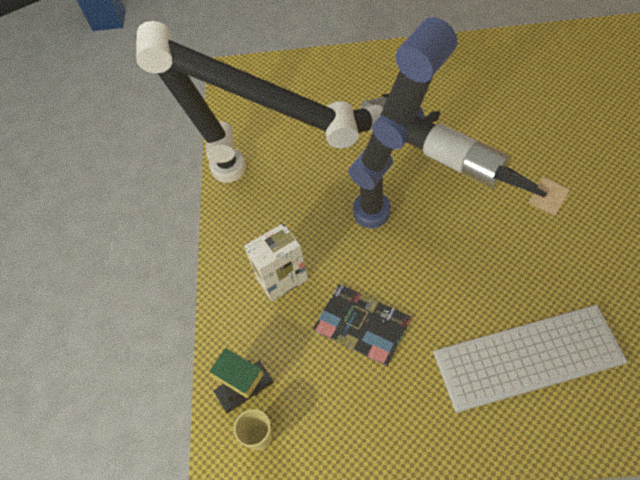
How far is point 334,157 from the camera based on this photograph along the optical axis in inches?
62.37

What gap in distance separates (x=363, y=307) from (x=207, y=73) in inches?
22.93

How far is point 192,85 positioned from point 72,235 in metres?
1.266

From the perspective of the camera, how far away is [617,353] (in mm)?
1263

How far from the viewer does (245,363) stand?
123.4 cm

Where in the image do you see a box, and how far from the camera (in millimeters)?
(277, 262), 1282 millimeters

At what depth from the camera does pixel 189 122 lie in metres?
2.589

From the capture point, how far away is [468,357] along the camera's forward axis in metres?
1.285

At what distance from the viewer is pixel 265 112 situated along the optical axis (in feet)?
5.501

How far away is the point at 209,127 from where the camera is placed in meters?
1.417

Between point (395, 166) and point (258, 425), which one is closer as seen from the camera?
point (258, 425)

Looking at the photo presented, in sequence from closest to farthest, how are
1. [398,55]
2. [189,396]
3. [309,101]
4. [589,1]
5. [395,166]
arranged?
[398,55], [309,101], [395,166], [189,396], [589,1]

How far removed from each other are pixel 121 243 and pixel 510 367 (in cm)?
155.5

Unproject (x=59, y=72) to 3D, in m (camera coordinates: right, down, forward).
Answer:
(-1.154, -0.742, 2.797)

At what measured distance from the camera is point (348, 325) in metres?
1.349

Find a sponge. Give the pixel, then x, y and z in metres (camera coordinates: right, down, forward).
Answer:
(236, 372), at (-0.162, 0.257, 1.227)

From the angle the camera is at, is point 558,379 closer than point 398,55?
No

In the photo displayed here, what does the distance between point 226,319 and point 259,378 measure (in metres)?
0.197

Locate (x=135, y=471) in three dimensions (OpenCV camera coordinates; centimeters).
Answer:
(-56.0, 70.2, 191.6)
